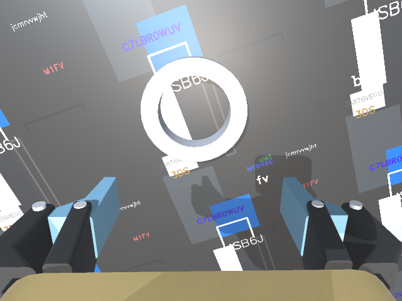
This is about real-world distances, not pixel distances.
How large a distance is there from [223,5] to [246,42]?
0.042 metres

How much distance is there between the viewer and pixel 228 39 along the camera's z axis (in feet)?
1.010

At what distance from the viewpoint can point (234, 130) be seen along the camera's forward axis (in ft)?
1.044

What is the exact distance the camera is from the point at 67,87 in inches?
12.79

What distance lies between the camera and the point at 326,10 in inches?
11.74

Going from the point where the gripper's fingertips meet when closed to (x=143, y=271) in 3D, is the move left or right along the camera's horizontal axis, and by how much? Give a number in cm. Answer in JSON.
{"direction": "left", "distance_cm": 7.9}

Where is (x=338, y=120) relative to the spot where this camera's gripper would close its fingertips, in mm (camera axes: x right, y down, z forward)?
(160, -56, 194)

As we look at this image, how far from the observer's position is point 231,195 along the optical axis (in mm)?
374

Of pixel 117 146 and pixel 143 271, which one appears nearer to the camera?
pixel 117 146

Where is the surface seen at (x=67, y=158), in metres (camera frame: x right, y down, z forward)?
(-0.156, 0.009, 0.354)

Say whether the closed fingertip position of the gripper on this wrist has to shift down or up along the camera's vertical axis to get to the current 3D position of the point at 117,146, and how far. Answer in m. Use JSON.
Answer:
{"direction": "up", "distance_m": 0.026}

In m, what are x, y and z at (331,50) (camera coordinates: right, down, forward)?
(0.138, -0.106, 0.312)

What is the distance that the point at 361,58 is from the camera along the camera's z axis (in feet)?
1.034

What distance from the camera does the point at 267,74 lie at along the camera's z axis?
1.053 feet

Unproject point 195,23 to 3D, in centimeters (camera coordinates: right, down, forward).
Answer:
(-0.5, -12.8, 30.2)

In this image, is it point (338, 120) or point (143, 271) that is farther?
point (143, 271)

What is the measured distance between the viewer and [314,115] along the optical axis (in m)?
0.337

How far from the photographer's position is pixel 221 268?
416mm

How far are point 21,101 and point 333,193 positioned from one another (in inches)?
14.97

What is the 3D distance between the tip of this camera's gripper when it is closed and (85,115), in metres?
0.237

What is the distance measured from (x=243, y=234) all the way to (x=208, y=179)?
3.70 inches

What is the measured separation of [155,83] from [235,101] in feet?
0.271

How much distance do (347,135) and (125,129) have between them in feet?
0.843

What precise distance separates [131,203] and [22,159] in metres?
0.133
